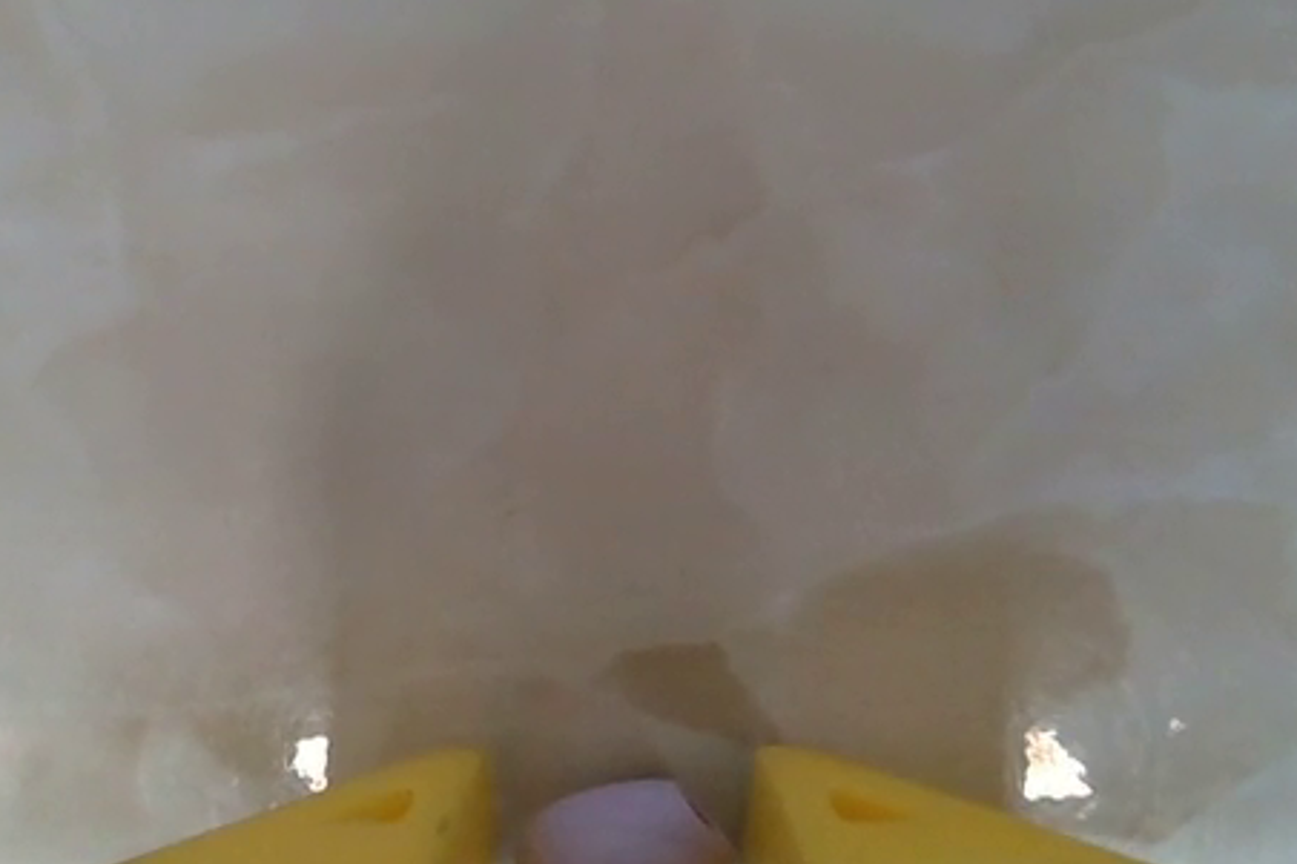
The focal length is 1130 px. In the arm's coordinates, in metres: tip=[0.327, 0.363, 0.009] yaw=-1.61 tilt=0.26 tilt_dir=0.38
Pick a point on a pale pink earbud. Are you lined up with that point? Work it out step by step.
Pale pink earbud: pixel (621, 859)
Going straight down, the gripper lands at: (625, 803)
Error right in the picture ≈ 0.000 m
Error up in the picture ≈ 0.000 m
Picture right, in the arm's axes = (cos(yaw), sin(yaw)) = (cos(-1.61), sin(-1.61)) = (-0.039, -0.999)
Picture up, in the arm's axes = (-sin(yaw), cos(yaw)) = (0.999, -0.039)
Move = error right × picture right + error up × picture up = 0.000 × (-0.039, -0.999) + 0.000 × (0.999, -0.039) = (0.000, 0.000) m
New position = tip + move = (0.327, 0.363) + (0.000, 0.000) = (0.327, 0.363) m
Length of the move = √(0.000² + 0.000²) = 0.000 m
Lined up (within 0.02 m)? 0.000 < 0.02, so yes
